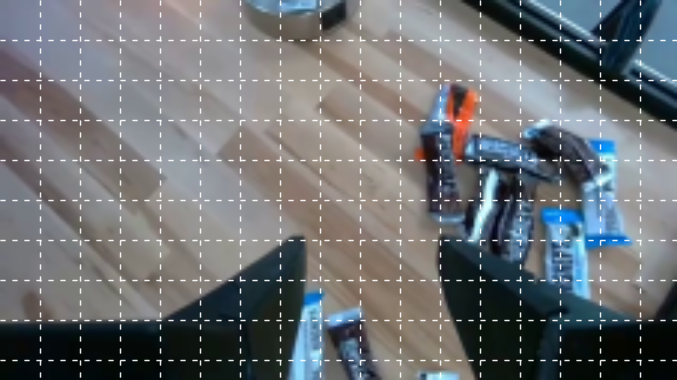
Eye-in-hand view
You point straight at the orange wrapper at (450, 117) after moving 8.2 centimeters right and 1.1 centimeters up.
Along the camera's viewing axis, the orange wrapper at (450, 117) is 30.4 centimeters out.
